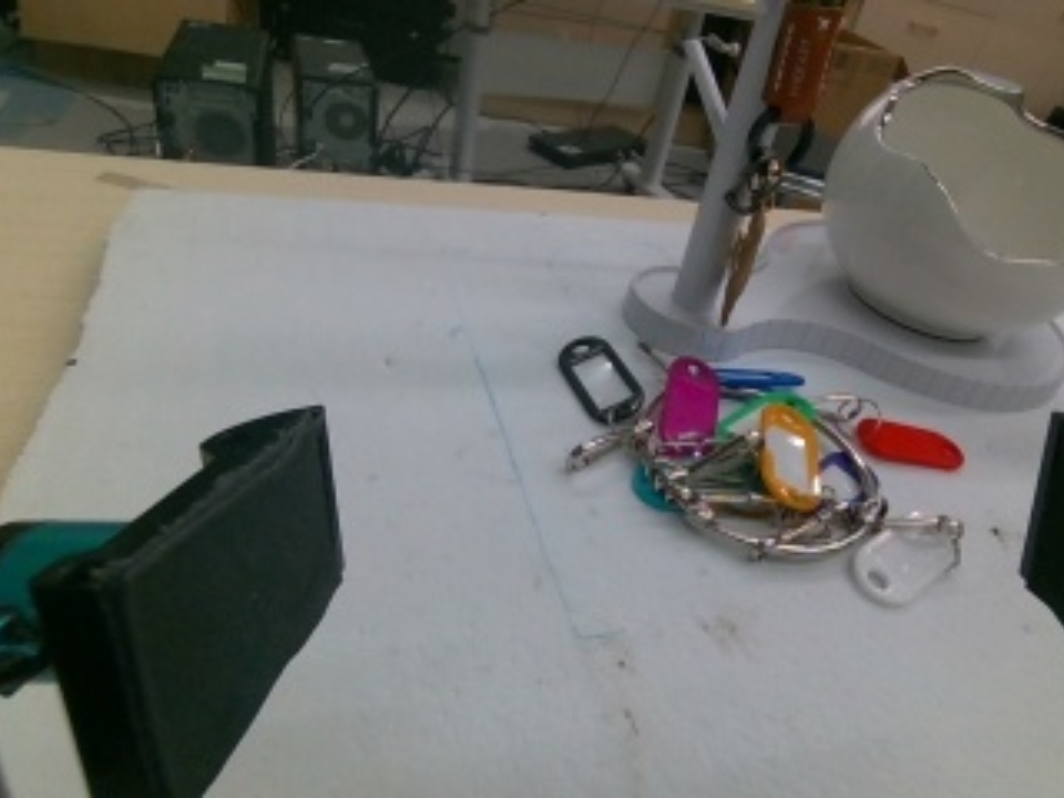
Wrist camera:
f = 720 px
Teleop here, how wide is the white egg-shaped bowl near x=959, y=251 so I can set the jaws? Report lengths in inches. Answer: About 4.9 inches
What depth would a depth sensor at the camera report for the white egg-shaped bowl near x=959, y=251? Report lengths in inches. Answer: About 11.9 inches
